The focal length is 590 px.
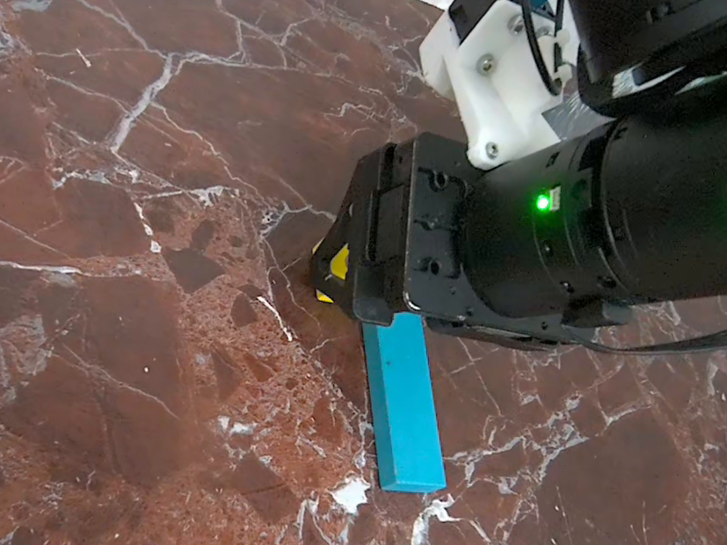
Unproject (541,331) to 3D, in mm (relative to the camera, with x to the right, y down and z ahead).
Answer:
(69, 25, 266)

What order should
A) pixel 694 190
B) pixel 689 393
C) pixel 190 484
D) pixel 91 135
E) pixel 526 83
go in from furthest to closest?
1. pixel 689 393
2. pixel 91 135
3. pixel 526 83
4. pixel 190 484
5. pixel 694 190

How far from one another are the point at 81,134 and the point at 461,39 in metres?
0.182

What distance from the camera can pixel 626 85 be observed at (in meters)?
0.195

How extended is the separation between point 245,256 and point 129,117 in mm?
95

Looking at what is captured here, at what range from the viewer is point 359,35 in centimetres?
45.5

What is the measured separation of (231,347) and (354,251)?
7.5 centimetres

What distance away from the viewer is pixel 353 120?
41.0cm

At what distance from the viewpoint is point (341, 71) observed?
1.399ft

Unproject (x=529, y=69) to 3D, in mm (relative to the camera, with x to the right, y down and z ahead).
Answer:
(58, -70, 260)

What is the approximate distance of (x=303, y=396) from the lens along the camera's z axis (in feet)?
0.958

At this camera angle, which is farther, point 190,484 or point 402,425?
point 402,425

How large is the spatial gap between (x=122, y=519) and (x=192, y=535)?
31 millimetres

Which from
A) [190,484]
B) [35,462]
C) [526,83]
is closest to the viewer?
[35,462]

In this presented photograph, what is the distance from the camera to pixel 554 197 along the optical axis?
21.8 cm

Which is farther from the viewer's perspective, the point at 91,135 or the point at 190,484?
the point at 91,135

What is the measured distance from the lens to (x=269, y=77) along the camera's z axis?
0.385m

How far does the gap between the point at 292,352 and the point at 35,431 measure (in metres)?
0.131

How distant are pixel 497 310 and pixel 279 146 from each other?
0.173 meters

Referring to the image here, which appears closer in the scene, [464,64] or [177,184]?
[464,64]

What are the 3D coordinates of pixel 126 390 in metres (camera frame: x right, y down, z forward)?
(-0.104, 0.048, 0.241)

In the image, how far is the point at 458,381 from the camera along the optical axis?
0.354m

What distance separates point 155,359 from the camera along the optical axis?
25.6 centimetres
